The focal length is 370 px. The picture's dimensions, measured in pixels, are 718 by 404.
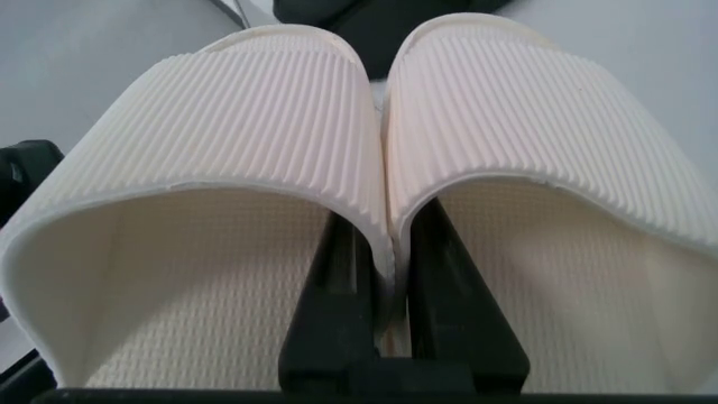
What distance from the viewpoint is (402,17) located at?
0.362 metres

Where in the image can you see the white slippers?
(258, 124)
